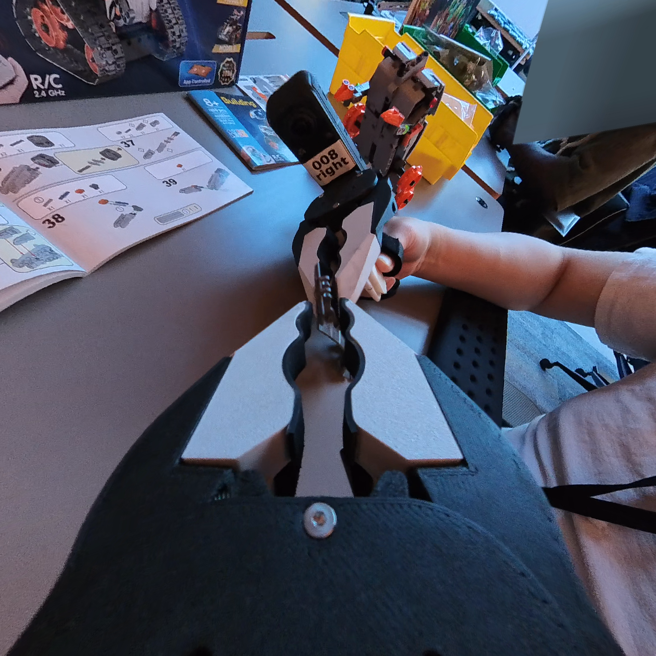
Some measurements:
Looking at this photo, what's the depth of the track strip seen at 326,305?
(A) 31.9 cm (B) 4.2 cm (C) 16.3 cm (D) 8.3 cm
Answer: C
From the camera, how far is pixel 338,136?
(A) 13.4 cm (B) 22.3 cm (C) 61.5 cm (D) 37.1 cm
Answer: B
Which is nearer in depth, pixel 474,365 or pixel 165,243?
(A) pixel 165,243 (B) pixel 474,365
Answer: A
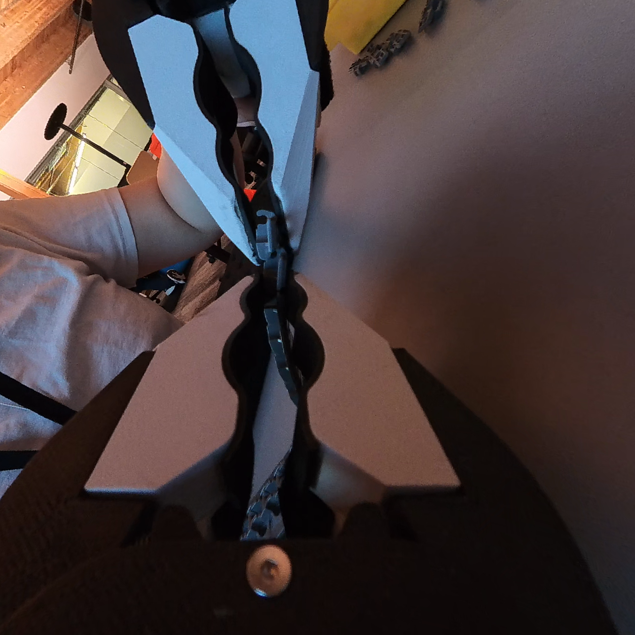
Looking at this photo, what's the depth of pixel 268,274?
(A) 13.1 cm (B) 27.3 cm (C) 6.3 cm
Answer: A
From the camera, how far is pixel 466,46?
(A) 23.3 cm (B) 87.7 cm (C) 45.2 cm (D) 170.2 cm
Answer: A
Which is nearer in depth, pixel 188,499 or pixel 415,342?
(A) pixel 188,499 (B) pixel 415,342
Answer: A
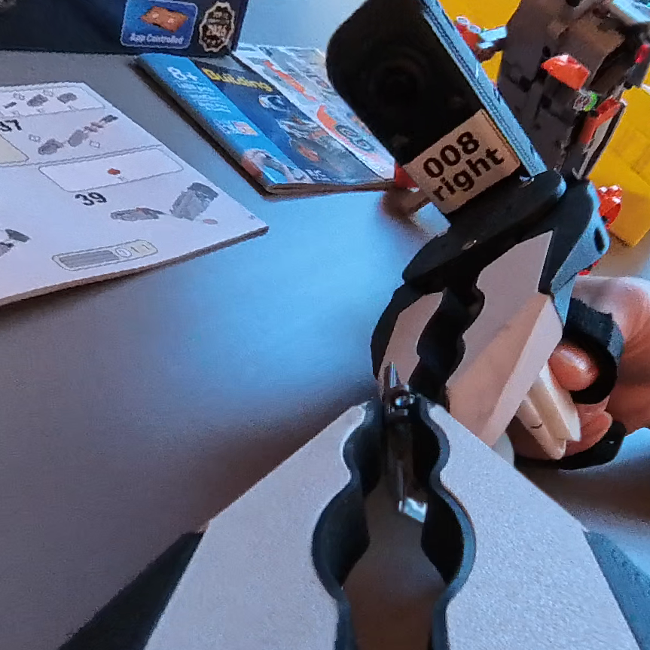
Looking at this photo, what's the depth of the grey table seen at 10,519?
(A) 109.3 cm (B) 31.7 cm (C) 58.9 cm (D) 17.1 cm
Answer: D
From the camera, how far is the smaller blue booklet seen at 276,120?
(A) 43.9 cm (B) 87.0 cm (C) 172.3 cm
Answer: A
Which is nearer in depth, pixel 142,90 or pixel 419,490?
(A) pixel 142,90 (B) pixel 419,490
Answer: B
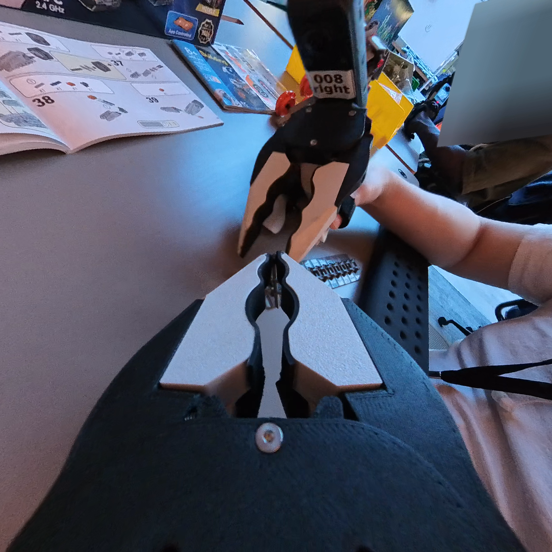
Looking at this photo, what's the depth of pixel 416,154?
(A) 87.7 cm (B) 181.4 cm
Answer: A
From the camera, how far is the dark box seen at 179,24?
(A) 31.7 cm (B) 44.4 cm
Answer: A
Which is nearer in depth, the strip seen at 331,270 or the blue booklet seen at 227,74?
(A) the blue booklet (B) the strip
Answer: B
